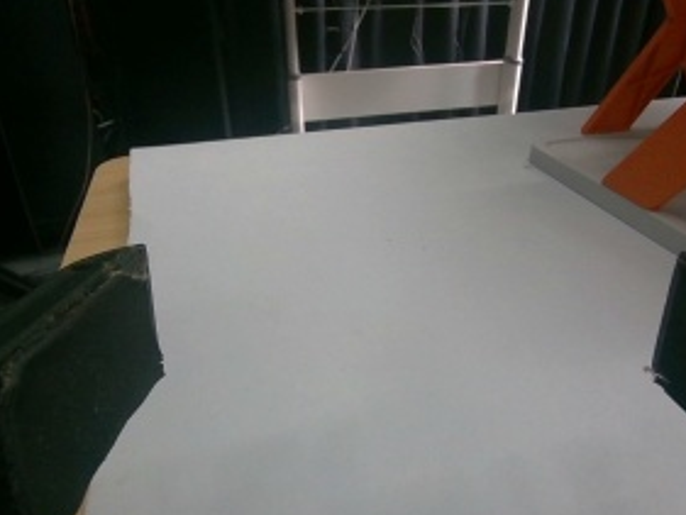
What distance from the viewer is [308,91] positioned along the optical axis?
1.654 metres

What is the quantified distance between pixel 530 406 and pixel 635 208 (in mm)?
152

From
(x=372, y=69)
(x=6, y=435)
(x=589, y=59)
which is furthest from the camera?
(x=589, y=59)

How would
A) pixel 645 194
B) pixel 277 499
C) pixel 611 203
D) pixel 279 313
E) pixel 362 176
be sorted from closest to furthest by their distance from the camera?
pixel 277 499 → pixel 279 313 → pixel 645 194 → pixel 611 203 → pixel 362 176

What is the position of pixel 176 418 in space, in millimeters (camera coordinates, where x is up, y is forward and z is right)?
(-52, 171, -53)

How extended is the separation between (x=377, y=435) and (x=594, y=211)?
7.82 inches

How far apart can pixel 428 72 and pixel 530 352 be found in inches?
65.77

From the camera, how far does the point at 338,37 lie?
169.8cm

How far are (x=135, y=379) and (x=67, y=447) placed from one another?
19 mm

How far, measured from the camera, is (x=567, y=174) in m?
0.319

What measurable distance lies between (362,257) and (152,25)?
1.447 m

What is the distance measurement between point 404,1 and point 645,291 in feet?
5.557

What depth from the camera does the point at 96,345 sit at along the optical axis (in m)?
0.073

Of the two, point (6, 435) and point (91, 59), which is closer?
point (6, 435)

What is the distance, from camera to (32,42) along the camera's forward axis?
1218 mm

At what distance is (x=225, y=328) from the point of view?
0.689 ft

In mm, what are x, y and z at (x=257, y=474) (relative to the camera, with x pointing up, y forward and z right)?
(-62, 152, -24)

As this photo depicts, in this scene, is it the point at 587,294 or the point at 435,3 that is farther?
the point at 435,3

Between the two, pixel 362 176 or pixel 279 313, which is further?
pixel 362 176

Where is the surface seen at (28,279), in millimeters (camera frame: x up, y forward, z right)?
(-55, 1349, -792)

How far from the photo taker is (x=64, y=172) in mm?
1364

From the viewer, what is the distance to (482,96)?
5.988 feet

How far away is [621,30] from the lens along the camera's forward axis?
6.196ft
